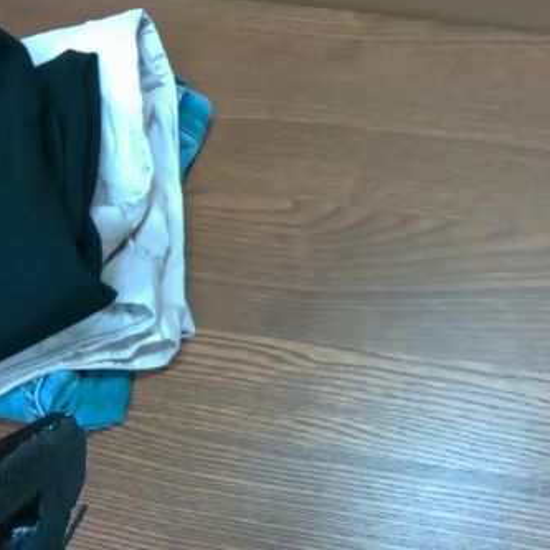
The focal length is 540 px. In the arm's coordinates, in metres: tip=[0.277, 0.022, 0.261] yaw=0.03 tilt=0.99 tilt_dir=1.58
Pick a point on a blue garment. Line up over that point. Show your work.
Blue garment: at (88, 393)
Where the gripper would land: (324, 532)
Offset right in the image ≈ -0.151 m
Offset up in the image ≈ 0.074 m
Image right, in the arm's axes = (cos(yaw), sin(yaw)) = (cos(0.03), sin(0.03)) = (1.000, 0.030)
Image up, in the arm's axes = (-sin(yaw), cos(yaw)) = (-0.030, 1.000)
Move = offset right × image right + offset up × image up = -0.151 × (1.000, 0.030) + 0.074 × (-0.030, 1.000) = (-0.153, 0.069) m
Target = tip + move = (0.277, 0.022) + (-0.153, 0.069) = (0.124, 0.091) m
Length of the move = √((-0.153)² + 0.069²) = 0.168 m
Already lined up (within 0.02 m)? 0.168 ≥ 0.02, so no
